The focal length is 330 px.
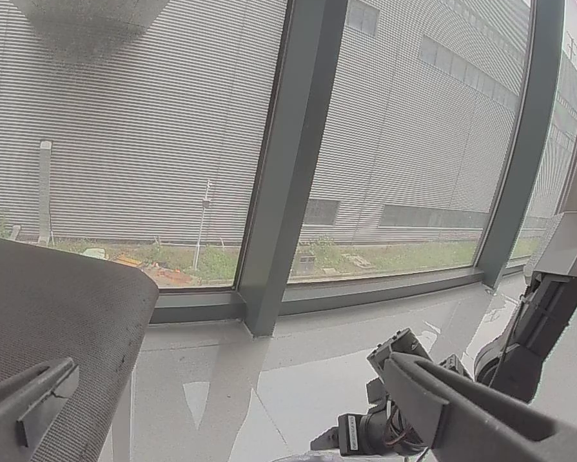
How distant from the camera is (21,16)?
18.97 inches

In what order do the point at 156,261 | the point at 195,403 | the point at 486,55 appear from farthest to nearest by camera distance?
the point at 486,55, the point at 156,261, the point at 195,403

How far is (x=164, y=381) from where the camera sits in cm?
71.2

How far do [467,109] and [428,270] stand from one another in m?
0.74

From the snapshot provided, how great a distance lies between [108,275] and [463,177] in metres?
1.51

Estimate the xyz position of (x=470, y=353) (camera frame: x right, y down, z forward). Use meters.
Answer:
(0.657, 0.438, 1.122)

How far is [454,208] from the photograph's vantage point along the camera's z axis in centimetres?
148.2

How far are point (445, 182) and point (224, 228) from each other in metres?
0.97

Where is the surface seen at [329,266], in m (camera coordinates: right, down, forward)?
(0.149, 0.130, 1.225)

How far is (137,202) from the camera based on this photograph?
78.8 cm

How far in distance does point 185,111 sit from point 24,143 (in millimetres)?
396

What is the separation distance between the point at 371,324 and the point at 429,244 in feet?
1.75

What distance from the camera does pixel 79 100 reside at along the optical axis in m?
0.61

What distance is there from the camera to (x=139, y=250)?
84.6 centimetres

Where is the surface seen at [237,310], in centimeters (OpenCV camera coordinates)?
(-15.0, 24.4, 100.7)

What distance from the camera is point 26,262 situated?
0.887 ft

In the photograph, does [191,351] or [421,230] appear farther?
[421,230]

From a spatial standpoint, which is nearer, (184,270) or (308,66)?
(308,66)

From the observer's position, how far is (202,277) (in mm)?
979

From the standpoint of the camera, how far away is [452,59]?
1.13 meters

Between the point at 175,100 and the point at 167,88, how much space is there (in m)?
0.03

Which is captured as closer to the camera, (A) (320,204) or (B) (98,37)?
(B) (98,37)

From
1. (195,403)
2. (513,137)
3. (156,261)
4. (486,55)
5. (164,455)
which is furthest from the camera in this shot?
(513,137)
